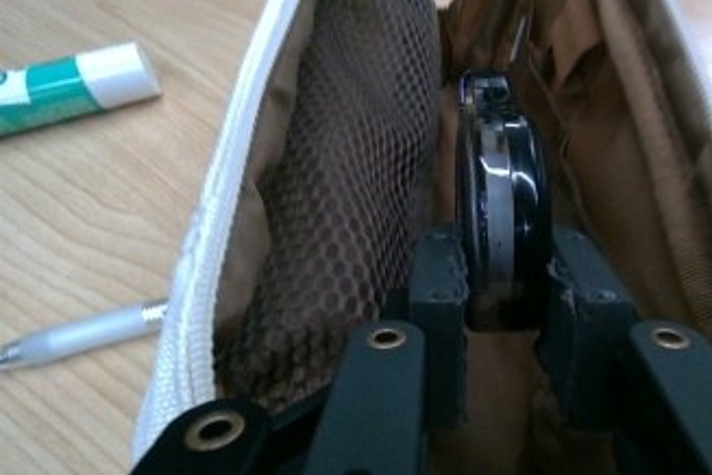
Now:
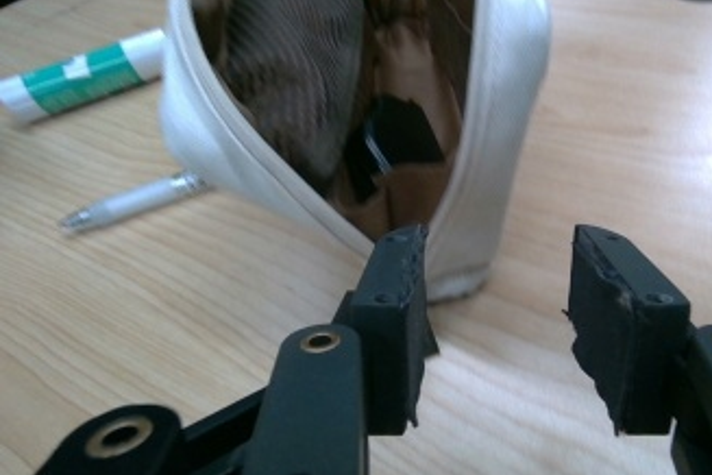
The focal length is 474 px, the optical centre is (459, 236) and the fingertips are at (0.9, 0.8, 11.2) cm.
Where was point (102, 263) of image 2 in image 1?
[33, 434]
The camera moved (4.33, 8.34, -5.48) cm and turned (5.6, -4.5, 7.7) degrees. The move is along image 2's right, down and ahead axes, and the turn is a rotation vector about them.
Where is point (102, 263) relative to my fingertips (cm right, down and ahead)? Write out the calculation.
Match in image 1: (33, 434)
Lens distortion: small
Corrected for the turn = (33, 434) rotated by (-5.6, 4.5, -7.7) degrees = (109, 529)
Parallax in y = 529 - 263 = 266 px
Pixels from centre = 529 - 236 = 293 px
Depth = (focal length · move down - pixels from centre · move ahead) / parallax = (474 · 8.34 - 293 · (-5.48)) / 266 = (3953.16 - (-1605.64)) / 266 = 5558.8 / 266 = 20.9 cm
Right of the camera ≈ -15.9 cm
Down from the camera ≈ 1.2 cm
Offset = (right, down, depth) - fingertips = (-15.9, 1.2, 20.9) - (0.9, 0.8, 11.2) = (-16.8, 0.4, 9.7) cm
Between the fingers? no
